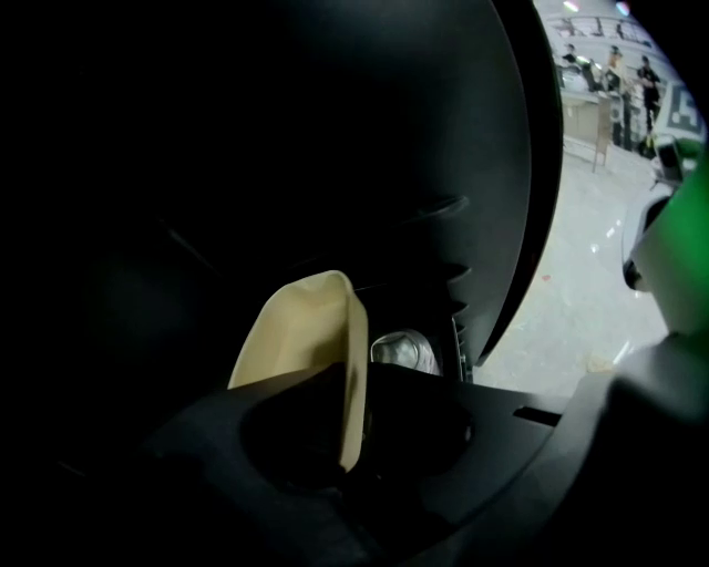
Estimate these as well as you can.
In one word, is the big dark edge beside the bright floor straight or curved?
Curved
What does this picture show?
A close-up view inside a dark space with a cream container held by a black gripper and a clear object behind it, while people stand in a bright hall at the upper right.
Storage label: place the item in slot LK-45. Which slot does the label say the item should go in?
Slot LK-45
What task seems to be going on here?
Handling a container with a gripper
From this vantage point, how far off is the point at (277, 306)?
roughly 15.3 centimetres
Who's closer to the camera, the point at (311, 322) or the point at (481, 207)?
the point at (481, 207)
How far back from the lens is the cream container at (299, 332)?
roughly 15.2 centimetres
